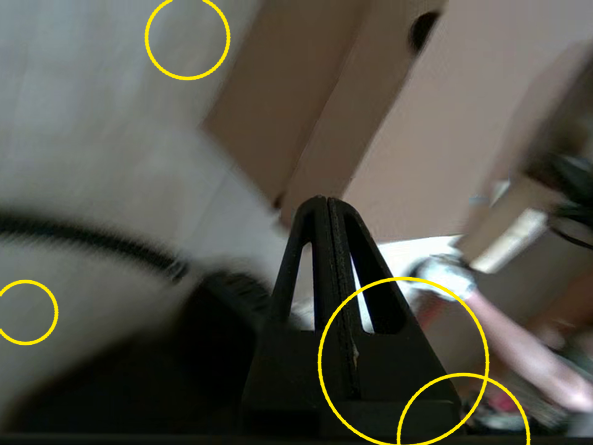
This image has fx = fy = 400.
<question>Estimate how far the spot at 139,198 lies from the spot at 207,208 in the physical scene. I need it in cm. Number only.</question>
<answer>8.8</answer>
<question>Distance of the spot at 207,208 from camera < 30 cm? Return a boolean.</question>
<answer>false</answer>
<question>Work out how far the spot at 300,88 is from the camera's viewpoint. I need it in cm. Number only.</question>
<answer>29.1</answer>
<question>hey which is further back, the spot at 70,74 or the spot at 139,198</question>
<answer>spot at 139,198</answer>
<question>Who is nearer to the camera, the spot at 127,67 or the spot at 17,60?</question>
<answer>spot at 17,60</answer>
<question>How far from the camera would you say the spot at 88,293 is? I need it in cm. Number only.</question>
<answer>42.6</answer>
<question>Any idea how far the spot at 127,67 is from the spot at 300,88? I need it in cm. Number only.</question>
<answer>12.9</answer>
